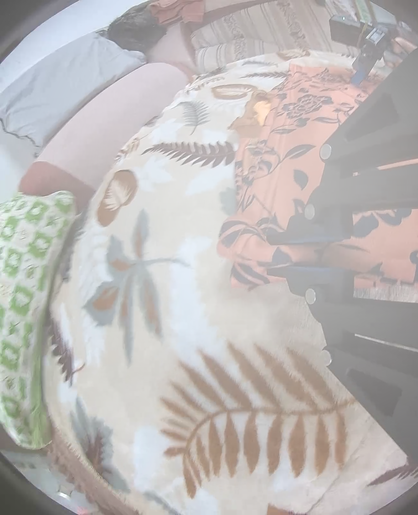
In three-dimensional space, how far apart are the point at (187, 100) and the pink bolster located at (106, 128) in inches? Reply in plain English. ~9.5 inches
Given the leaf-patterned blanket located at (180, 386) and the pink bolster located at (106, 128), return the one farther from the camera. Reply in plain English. The pink bolster is farther.
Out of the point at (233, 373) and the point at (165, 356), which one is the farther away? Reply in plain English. The farther one is the point at (165, 356).
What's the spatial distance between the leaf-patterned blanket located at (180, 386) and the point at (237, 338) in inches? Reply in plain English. Estimated: 2.4 inches.
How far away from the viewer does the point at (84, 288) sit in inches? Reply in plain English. It's about 8.9 inches away.
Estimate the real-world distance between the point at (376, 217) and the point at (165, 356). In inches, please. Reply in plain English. roughly 7.5 inches
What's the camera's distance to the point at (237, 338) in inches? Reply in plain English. That's 5.1 inches.
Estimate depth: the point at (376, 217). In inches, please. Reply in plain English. Somewhere near 3.9 inches.
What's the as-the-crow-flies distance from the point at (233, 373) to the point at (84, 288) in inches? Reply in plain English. Roughly 9.0 inches in a straight line.
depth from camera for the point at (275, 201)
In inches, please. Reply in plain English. It's roughly 5.7 inches from the lens.
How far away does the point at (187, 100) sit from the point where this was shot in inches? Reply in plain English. I'd say 16.4 inches.
